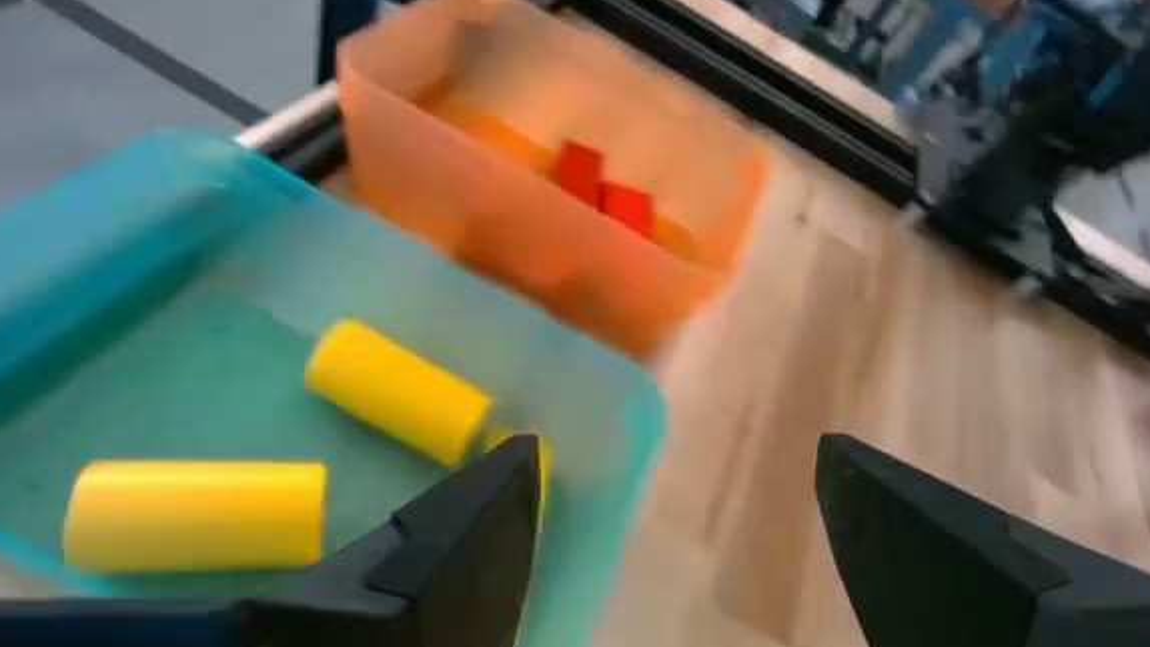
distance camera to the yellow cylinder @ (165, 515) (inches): 7
